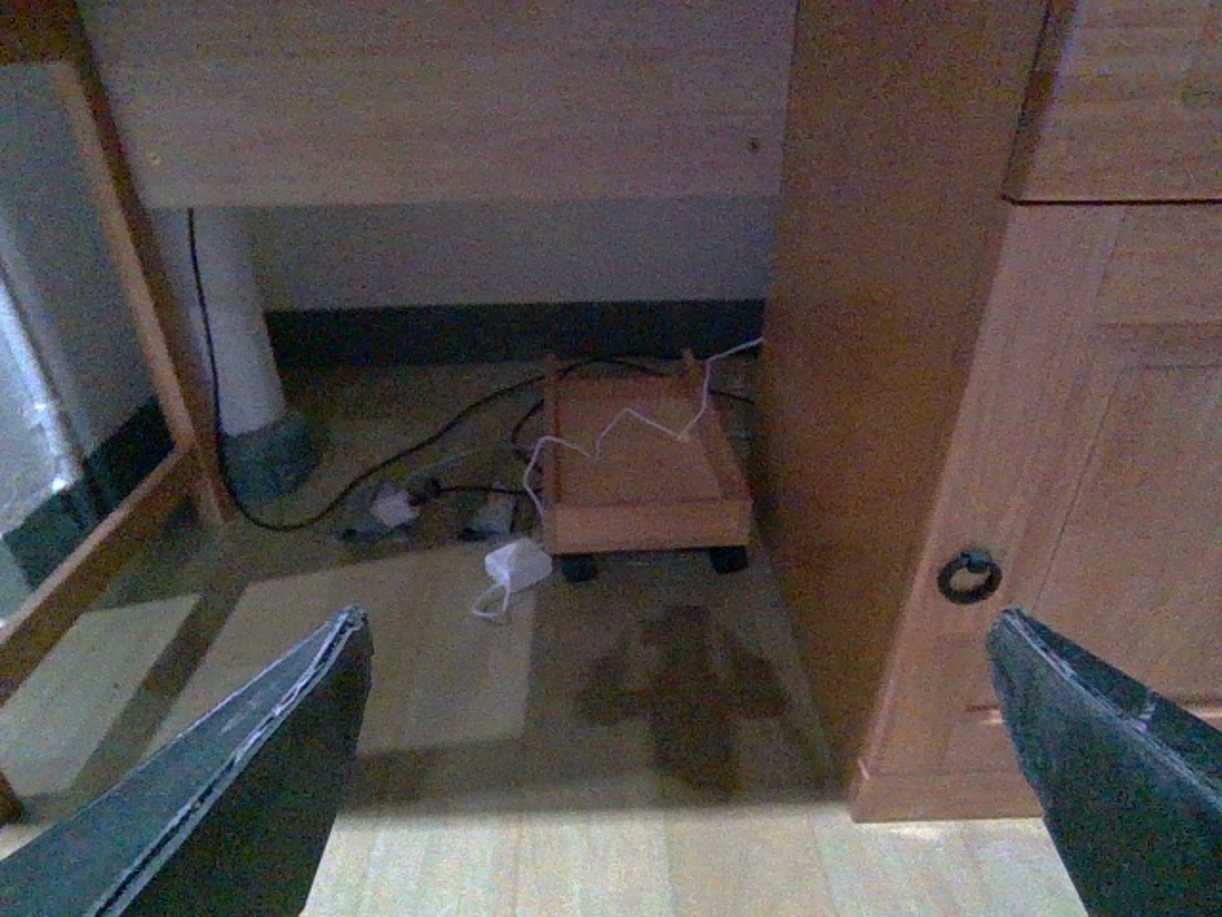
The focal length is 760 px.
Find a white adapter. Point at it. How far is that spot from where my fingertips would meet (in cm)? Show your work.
Where the fingertips would meet: pixel (671, 638), depth ≈ 10.0 cm
White adapter: pixel (520, 564), depth ≈ 93.6 cm
Ahead = object depth - fingertip depth = 93.6 - 10.0 = 83.6 cm
Right of the fingertips ≈ -12.0 cm
Down from the fingertips ≈ 9.7 cm
Distance = √(ahead² + right² + down²) = √(83.6² + (-12.0)² + 9.7²) = 85.0 cm
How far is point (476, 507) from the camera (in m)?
1.070
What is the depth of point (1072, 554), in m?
0.505
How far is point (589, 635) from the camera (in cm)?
85.9
